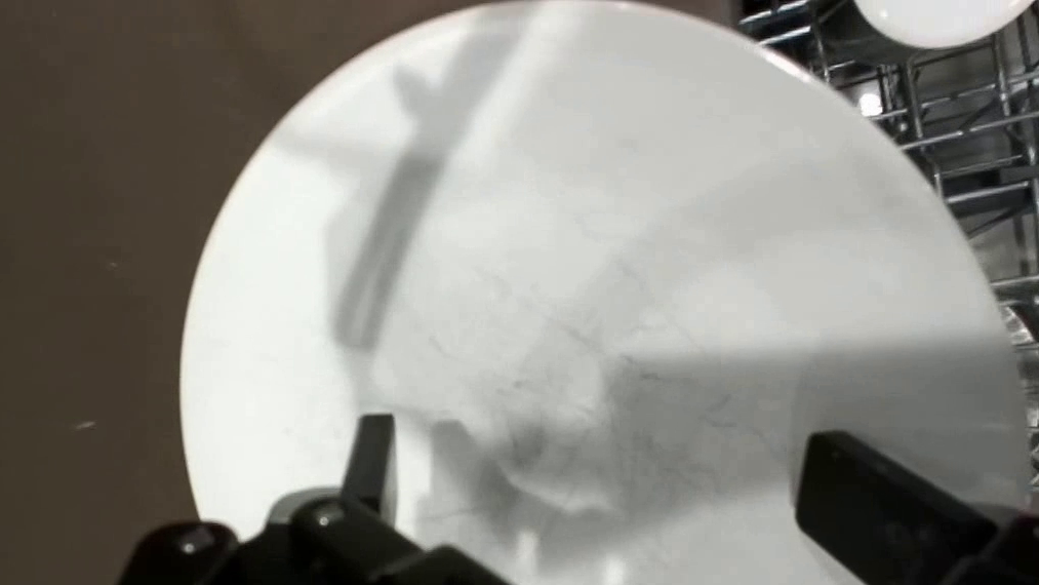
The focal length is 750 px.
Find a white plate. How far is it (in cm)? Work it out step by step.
Location: (584, 247)
Opposite edges: (196, 279), (1004, 334)
Apparent size = √((1004 − 196)² + (334 − 279)²) = 810 px
True size ≈ 17.0 cm
Depth = focal length × true size / apparent size = 750 × 17.0 / 810 = 15.7 cm
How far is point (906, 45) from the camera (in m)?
0.329
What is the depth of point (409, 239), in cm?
16.9
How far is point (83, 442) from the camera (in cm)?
26.8
